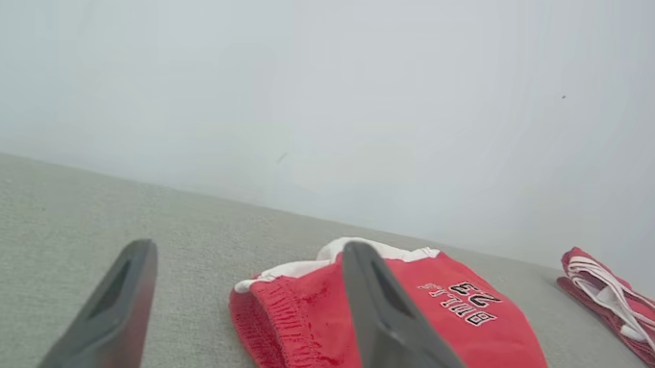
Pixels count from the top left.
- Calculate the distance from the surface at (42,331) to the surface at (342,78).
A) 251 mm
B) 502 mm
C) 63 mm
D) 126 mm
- B
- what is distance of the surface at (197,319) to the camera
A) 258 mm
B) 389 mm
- A
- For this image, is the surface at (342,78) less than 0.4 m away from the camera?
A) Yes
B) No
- B
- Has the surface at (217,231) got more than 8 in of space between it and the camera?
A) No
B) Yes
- B
